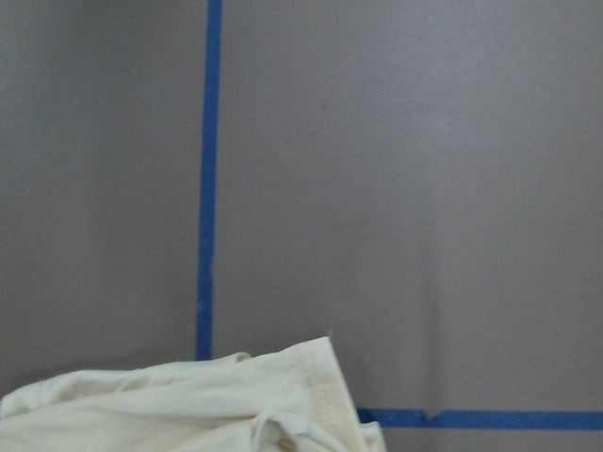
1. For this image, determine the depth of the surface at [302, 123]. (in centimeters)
From the viewpoint of this photo, the surface at [302, 123] is 28.0 centimeters away.
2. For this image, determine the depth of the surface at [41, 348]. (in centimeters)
From the viewpoint of this photo, the surface at [41, 348] is 26.8 centimeters away.
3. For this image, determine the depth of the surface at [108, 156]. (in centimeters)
From the viewpoint of this photo, the surface at [108, 156] is 28.6 centimeters away.
